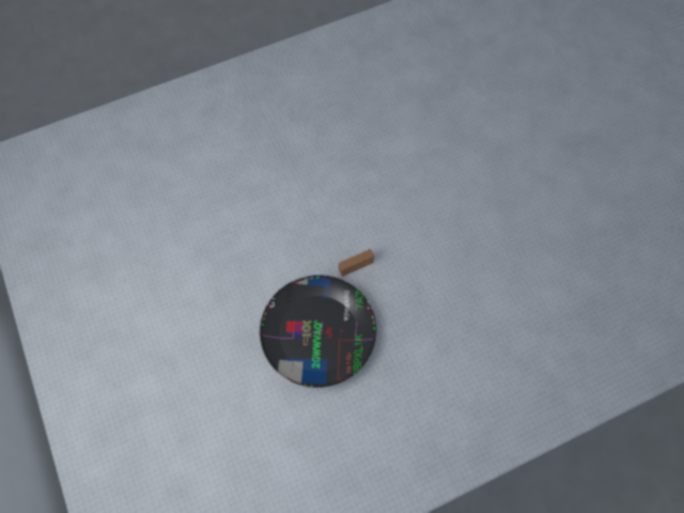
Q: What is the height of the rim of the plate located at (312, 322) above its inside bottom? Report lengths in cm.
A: 2
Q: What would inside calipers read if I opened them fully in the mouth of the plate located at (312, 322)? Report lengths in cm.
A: 21
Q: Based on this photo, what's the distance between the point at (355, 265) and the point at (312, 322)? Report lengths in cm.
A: 13
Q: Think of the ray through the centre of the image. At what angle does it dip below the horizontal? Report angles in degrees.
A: 67
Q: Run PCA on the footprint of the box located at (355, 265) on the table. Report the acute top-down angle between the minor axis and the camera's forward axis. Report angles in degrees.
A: 25
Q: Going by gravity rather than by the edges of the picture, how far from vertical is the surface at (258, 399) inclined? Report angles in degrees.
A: 90
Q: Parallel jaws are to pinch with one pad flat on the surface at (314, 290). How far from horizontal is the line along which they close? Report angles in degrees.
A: 65
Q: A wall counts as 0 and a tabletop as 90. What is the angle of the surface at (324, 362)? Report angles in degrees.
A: 90
